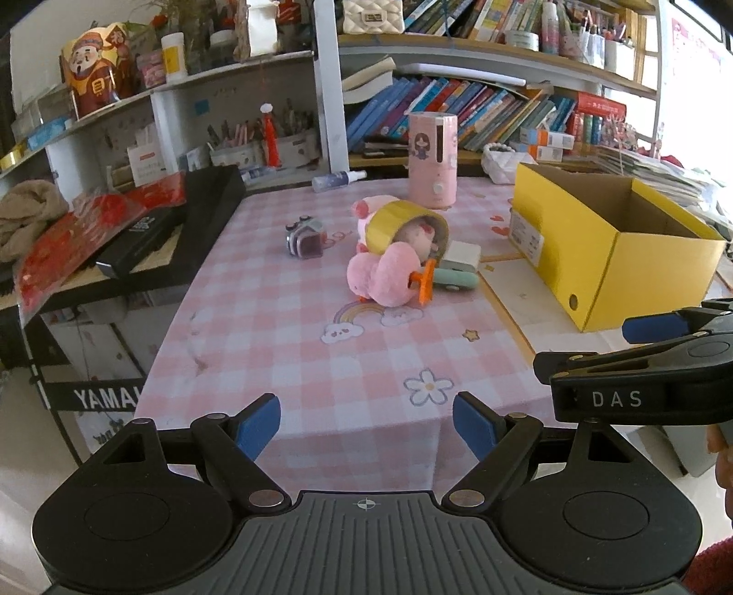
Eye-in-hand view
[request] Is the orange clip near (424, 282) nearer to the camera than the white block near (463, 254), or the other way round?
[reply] The orange clip.
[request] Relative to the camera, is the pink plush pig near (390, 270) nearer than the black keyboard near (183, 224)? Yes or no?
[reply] Yes.
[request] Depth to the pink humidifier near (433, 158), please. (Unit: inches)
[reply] Around 19.7 inches.
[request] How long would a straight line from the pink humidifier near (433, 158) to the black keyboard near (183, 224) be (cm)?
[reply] Around 43.0 centimetres.
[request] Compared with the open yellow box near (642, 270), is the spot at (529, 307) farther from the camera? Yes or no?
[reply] Yes.
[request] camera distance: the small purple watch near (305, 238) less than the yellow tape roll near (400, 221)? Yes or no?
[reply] No.
